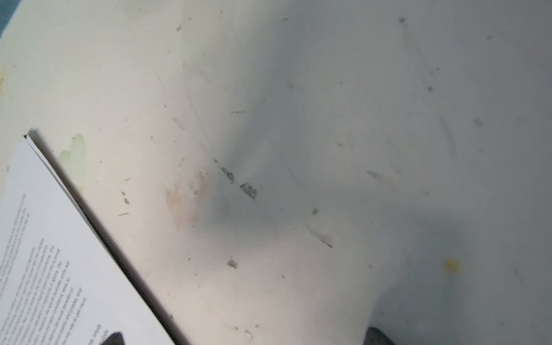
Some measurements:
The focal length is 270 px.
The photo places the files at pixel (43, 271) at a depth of 172 mm.
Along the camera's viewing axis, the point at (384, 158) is 102 mm out.
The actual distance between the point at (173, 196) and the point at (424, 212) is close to 109 mm.
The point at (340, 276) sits 104 mm from the camera.
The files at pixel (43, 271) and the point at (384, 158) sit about 230 mm from each other.
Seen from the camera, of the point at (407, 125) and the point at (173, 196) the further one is the point at (173, 196).
